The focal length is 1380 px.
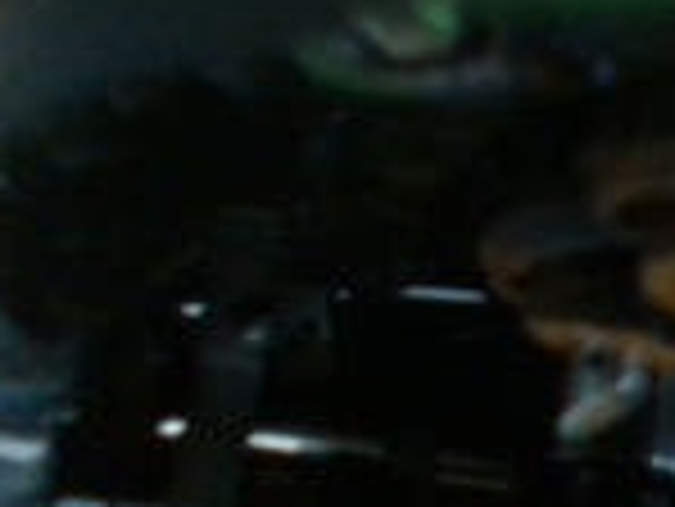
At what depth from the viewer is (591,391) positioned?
0.225ft

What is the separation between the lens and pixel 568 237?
2.53 inches

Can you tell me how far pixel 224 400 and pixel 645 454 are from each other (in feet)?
0.114

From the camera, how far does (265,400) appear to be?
0.399 ft

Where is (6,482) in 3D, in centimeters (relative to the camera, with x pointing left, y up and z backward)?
(2.1, -1.5, -9.5)

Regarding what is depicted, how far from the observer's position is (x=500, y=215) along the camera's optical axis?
0.066 metres

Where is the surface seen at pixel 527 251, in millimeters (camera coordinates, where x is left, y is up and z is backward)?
(-9, 0, -66)

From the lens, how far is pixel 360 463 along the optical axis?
123mm

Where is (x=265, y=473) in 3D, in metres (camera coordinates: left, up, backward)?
(0.006, -0.019, -0.123)

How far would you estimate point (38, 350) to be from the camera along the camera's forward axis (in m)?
0.084

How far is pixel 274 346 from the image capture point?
0.387ft

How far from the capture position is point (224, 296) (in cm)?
11.6

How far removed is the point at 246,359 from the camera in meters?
0.116
